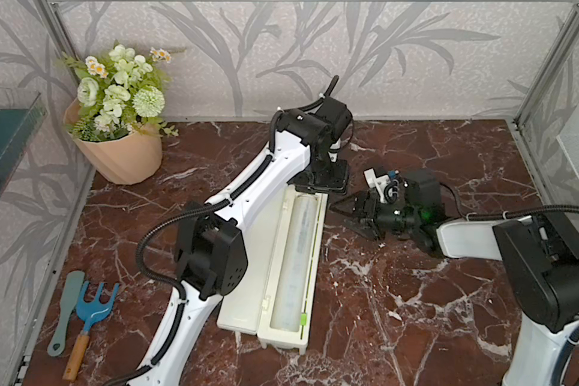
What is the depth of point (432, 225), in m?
0.770
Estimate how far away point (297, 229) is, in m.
0.945
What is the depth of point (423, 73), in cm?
116.6
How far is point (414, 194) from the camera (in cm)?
81.5
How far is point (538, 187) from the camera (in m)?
1.115
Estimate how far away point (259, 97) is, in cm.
122.7
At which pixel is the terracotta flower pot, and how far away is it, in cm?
(141, 153), 96.5 cm
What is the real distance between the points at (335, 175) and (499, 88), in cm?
64.4
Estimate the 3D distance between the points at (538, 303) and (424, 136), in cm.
72.6
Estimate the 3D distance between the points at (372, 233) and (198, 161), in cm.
50.4
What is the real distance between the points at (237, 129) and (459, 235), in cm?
68.7
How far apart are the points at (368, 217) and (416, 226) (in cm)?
9.4
